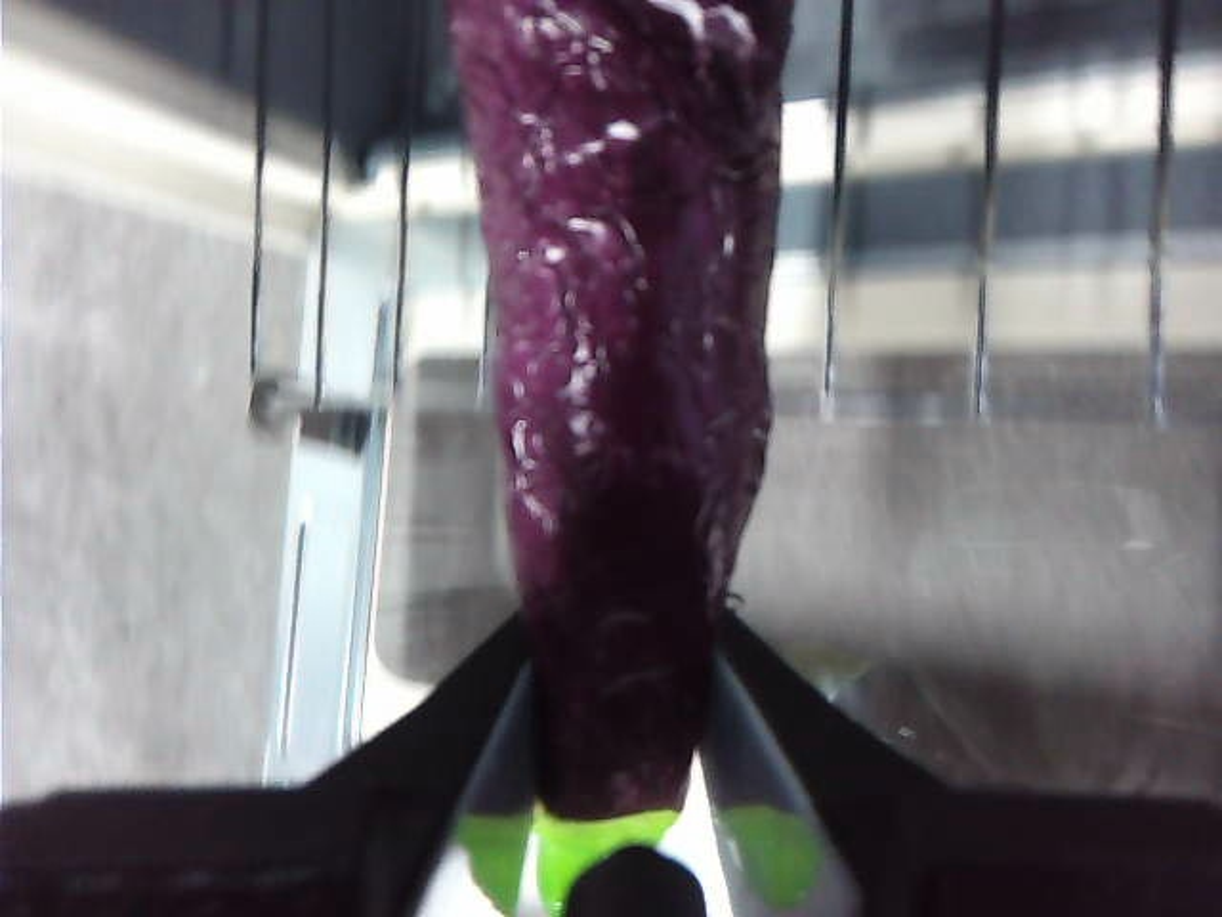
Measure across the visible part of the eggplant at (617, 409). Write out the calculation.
True size ≈ 3.1 cm
Edge pixels: (495, 409), (770, 409)
Size in the image = 770 - 495 = 275 px
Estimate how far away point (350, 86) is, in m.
0.215
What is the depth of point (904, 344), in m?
0.211
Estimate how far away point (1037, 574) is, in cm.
19.8
